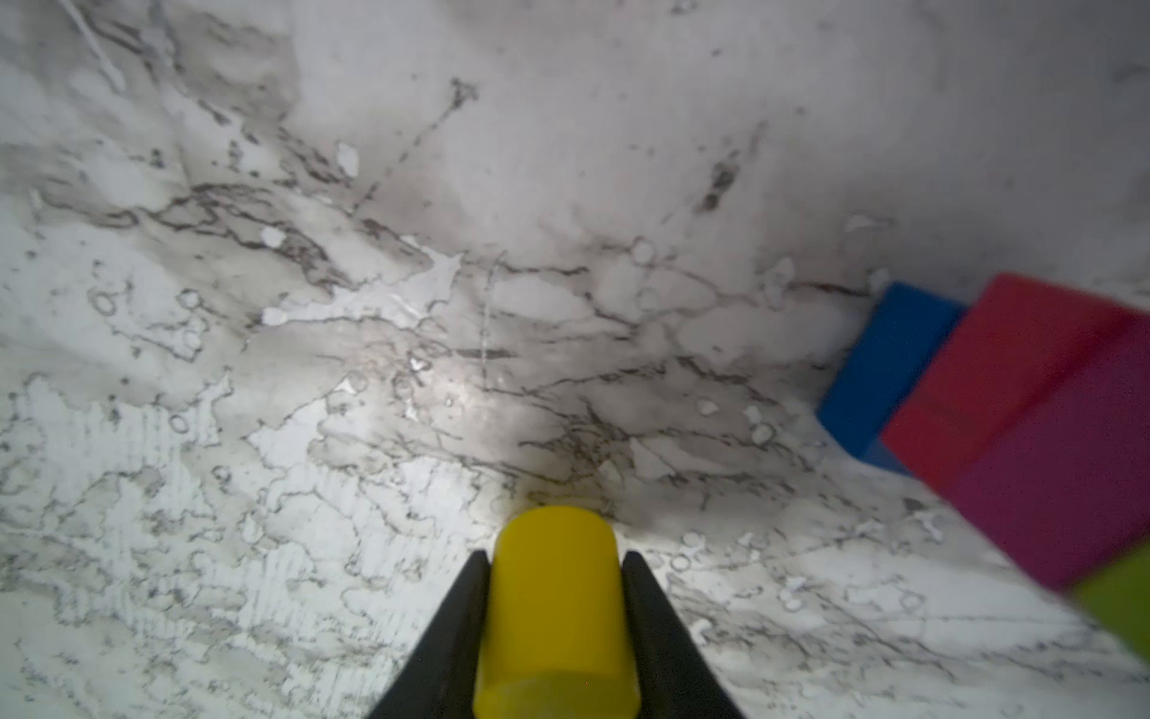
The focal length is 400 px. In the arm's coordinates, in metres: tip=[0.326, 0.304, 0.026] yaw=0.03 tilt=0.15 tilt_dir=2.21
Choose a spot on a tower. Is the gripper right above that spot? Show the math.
Tower: pixel (1020, 399)
Going straight down, the gripper lands at: (554, 575)
Gap right in the image: about 0.063 m
Gap up in the image: about 0.056 m
Image right, in the arm's axes = (cos(yaw), sin(yaw)) = (cos(0.03), sin(0.03)) = (1.000, 0.030)
Image up, in the arm's axes = (-sin(yaw), cos(yaw)) = (-0.030, 1.000)
Move = gap right * image right + gap up * image up = 0.063 * (1.000, 0.030) + 0.056 * (-0.030, 1.000) = (0.061, 0.058) m
New position = tip + move = (0.326, 0.304) + (0.061, 0.058) = (0.387, 0.362) m
Length of the move = sqrt(0.061^2 + 0.058^2) = 0.084 m
Lined up (within 0.02 m)? 0.084 >= 0.02, so no
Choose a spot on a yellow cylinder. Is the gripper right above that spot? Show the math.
Yellow cylinder: pixel (554, 622)
Going straight down, the gripper lands at: (554, 575)
Gap right in the image: about 0.001 m
Gap up in the image: about 0.010 m (measured in the arm's xy plane; from this camera angle, the point appears below the landing spot)
Image right, in the arm's axes = (cos(yaw), sin(yaw)) = (cos(0.03), sin(0.03)) = (1.000, 0.030)
Image up, in the arm's axes = (-sin(yaw), cos(yaw)) = (-0.030, 1.000)
Move = gap right * image right + gap up * image up = 0.001 * (1.000, 0.030) + 0.010 * (-0.030, 1.000) = (0.001, 0.010) m
New position = tip + move = (0.326, 0.304) + (0.001, 0.010) = (0.327, 0.314) m
Length of the move = sqrt(0.001^2 + 0.010^2) = 0.010 m
Lined up (within 0.02 m)? 0.010 < 0.02, so yes
